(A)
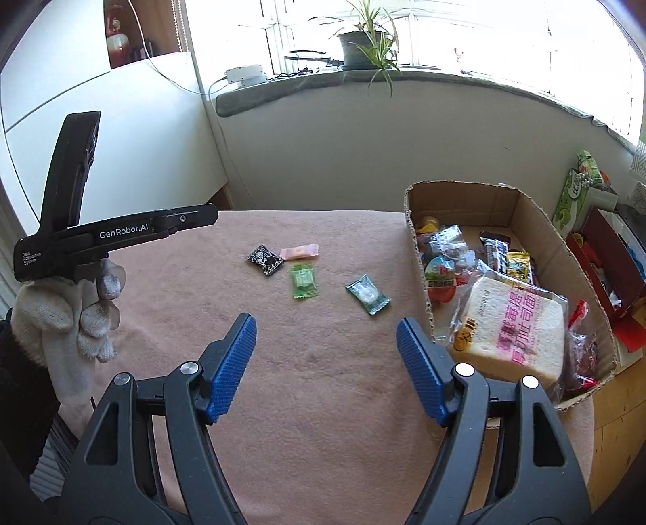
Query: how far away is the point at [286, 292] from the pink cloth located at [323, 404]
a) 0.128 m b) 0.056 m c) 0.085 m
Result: a) 0.128 m
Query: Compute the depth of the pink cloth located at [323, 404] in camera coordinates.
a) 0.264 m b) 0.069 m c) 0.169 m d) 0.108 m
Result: c) 0.169 m
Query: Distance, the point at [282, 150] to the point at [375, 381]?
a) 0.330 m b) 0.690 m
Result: b) 0.690 m
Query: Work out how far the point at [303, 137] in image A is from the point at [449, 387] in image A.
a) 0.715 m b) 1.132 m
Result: a) 0.715 m
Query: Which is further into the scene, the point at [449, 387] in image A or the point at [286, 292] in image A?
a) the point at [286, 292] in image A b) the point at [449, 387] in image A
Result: a) the point at [286, 292] in image A
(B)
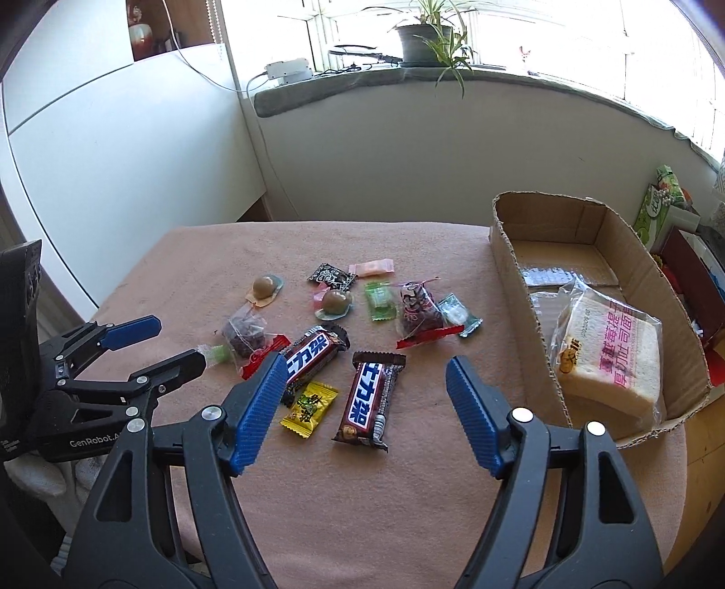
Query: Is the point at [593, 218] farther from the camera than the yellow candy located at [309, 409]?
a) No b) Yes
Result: b) Yes
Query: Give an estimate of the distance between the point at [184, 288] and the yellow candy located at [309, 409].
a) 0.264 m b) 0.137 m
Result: a) 0.264 m
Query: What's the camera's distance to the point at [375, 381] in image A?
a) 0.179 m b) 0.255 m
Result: a) 0.179 m
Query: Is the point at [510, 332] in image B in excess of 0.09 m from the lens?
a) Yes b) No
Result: a) Yes
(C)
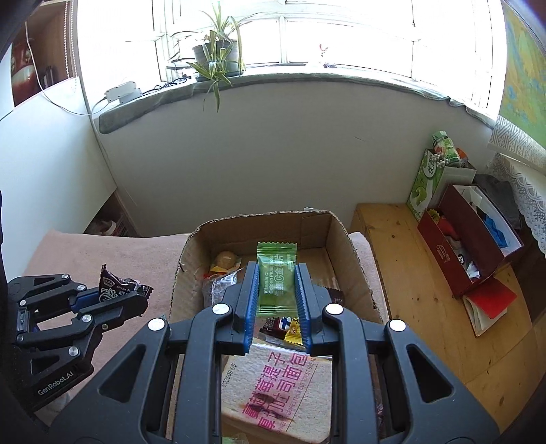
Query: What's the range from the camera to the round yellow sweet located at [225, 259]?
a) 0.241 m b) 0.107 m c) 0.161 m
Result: a) 0.241 m
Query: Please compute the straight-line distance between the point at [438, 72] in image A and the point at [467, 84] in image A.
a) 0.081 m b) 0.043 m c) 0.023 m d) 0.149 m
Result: a) 0.081 m
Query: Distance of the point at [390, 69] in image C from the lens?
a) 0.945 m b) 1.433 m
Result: a) 0.945 m
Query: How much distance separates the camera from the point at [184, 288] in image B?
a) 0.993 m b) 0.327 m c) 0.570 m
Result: b) 0.327 m
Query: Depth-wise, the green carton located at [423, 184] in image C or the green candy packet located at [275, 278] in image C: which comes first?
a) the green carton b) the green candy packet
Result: b) the green candy packet
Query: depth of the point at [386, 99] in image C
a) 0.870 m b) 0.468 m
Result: b) 0.468 m
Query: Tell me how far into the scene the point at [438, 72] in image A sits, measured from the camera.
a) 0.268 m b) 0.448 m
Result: b) 0.448 m
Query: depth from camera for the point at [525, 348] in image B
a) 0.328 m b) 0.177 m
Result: b) 0.177 m
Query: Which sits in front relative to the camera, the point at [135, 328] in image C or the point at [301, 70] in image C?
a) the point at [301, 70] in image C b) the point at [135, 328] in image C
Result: b) the point at [135, 328] in image C
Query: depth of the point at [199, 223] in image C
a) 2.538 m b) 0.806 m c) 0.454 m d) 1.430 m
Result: b) 0.806 m
